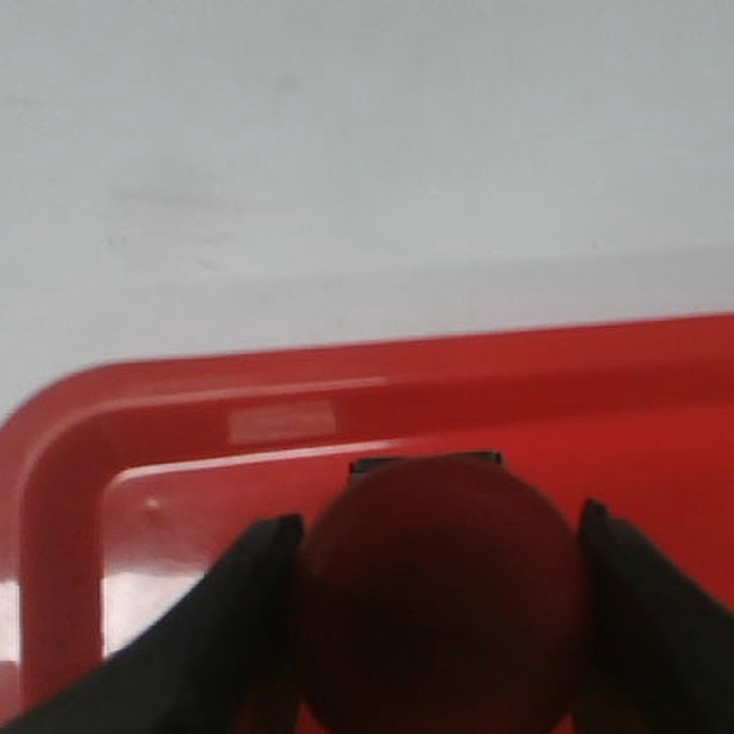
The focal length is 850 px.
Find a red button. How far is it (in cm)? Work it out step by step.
Position in the image: (445, 637)
Opposite edges: (290, 627), (587, 607)
Size in pixels = √((587 − 290)² + (627 − 607)²) = 298 px
Physical size ≈ 3.6 cm
Distance = focal length × physical size / size in pixels = 850 × 3.6 / 298 = 10.3 cm
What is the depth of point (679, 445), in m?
0.280
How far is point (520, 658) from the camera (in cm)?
10.0
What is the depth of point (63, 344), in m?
0.252
